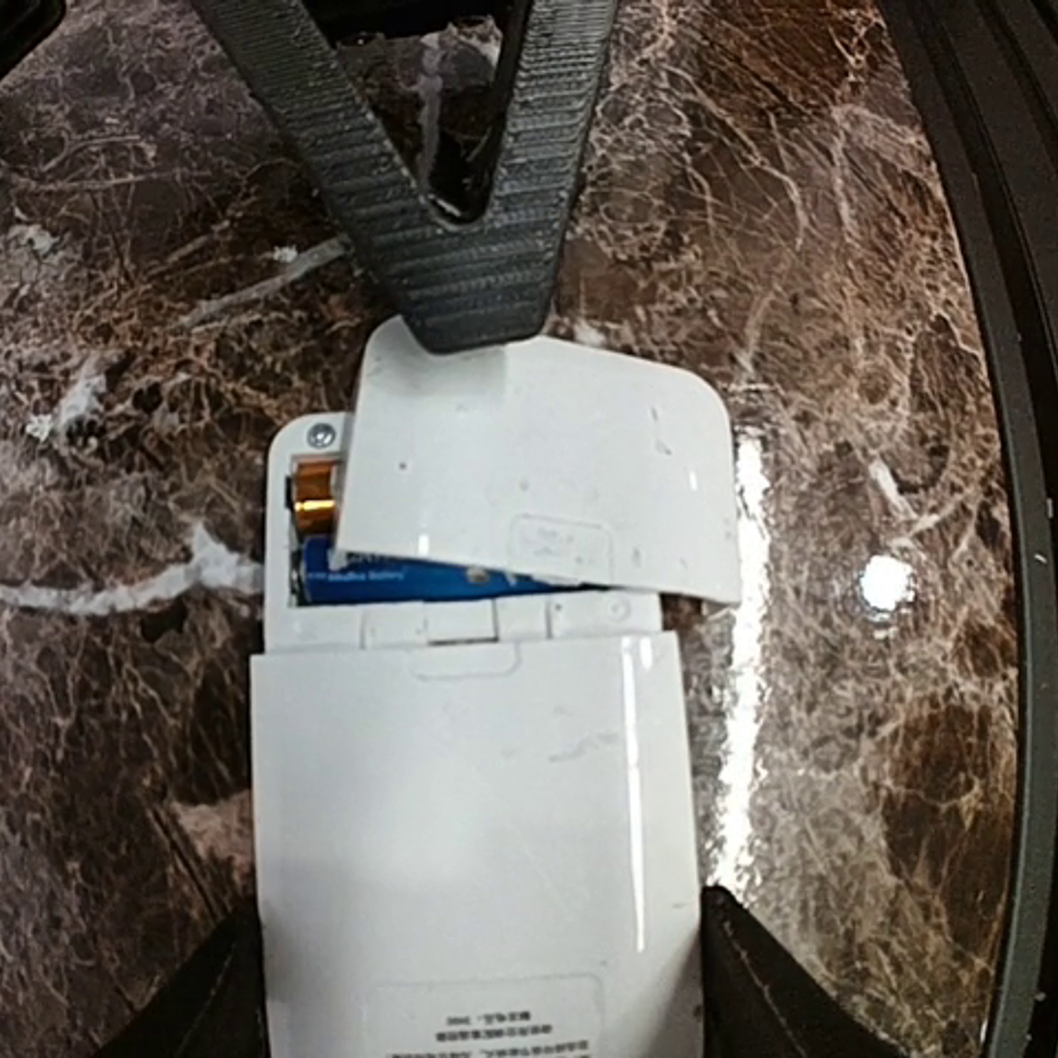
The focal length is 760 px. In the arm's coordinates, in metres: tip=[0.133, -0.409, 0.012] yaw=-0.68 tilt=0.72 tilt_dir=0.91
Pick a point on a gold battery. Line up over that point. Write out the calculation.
Gold battery: pixel (316, 479)
Going straight down, the gripper lands at: (488, 932)
Error right in the image ~ -0.023 m
Error up in the image ~ 0.061 m
Image right, in the arm's axes = (cos(yaw), sin(yaw)) = (cos(-0.68), sin(-0.68)) = (0.778, -0.629)
Image up, in the arm's axes = (-sin(yaw), cos(yaw)) = (0.629, 0.778)
Move = error right * image right + error up * image up = -0.023 * (0.778, -0.629) + 0.061 * (0.629, 0.778) = (0.020, 0.062) m
New position = tip + move = (0.133, -0.409) + (0.020, 0.062) = (0.153, -0.347) m
Length of the move = sqrt(0.020**2 + 0.062**2) = 0.065 m
Already lined up (within 0.02 m)? 0.065 >= 0.02, so no
